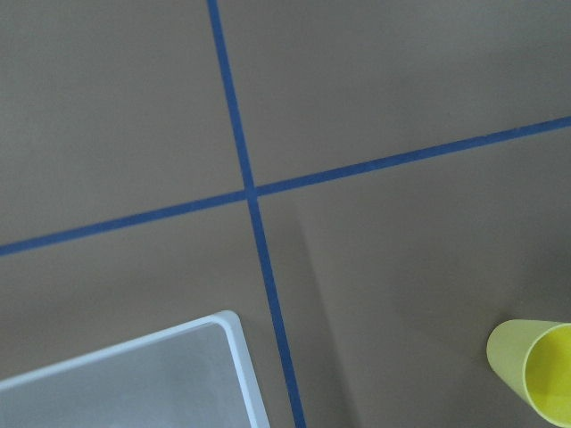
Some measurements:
depth of the surface at (459,368) (cm): 38.9
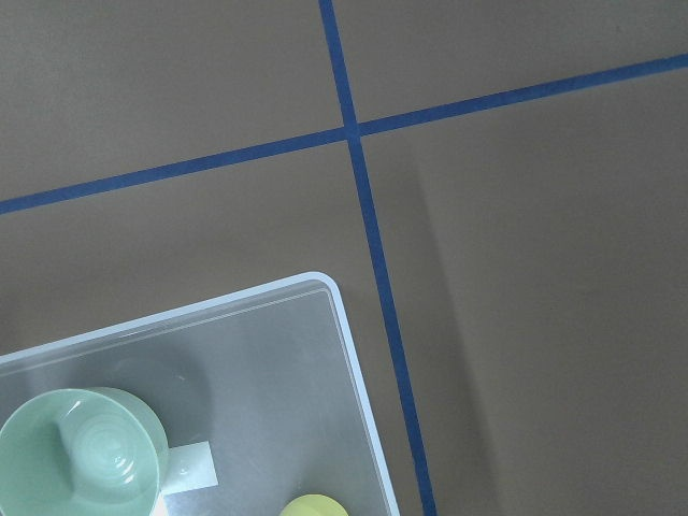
depth of the surface at (47,53) (cm): 38.5
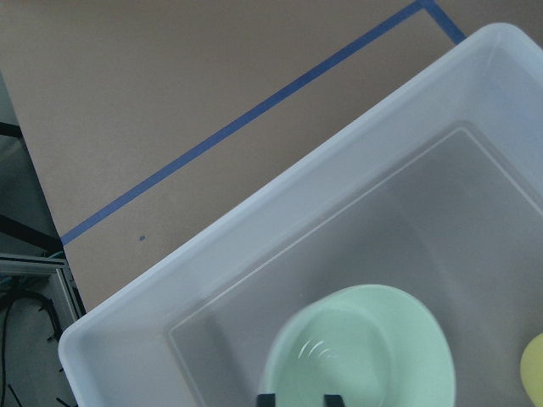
depth of the surface at (140,59) (cm): 40.5
